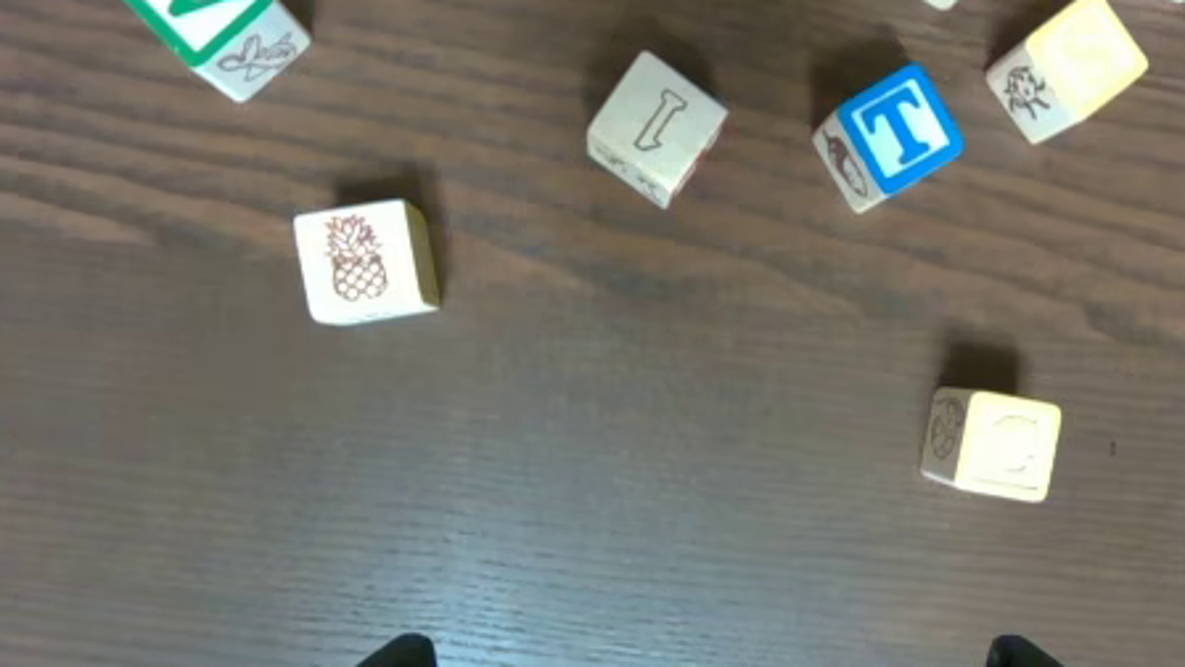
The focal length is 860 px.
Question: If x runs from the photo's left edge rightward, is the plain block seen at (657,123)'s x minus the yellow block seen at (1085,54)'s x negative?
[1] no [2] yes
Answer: [2] yes

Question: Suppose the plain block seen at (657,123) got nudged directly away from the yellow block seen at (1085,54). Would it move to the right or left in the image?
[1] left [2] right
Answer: [1] left

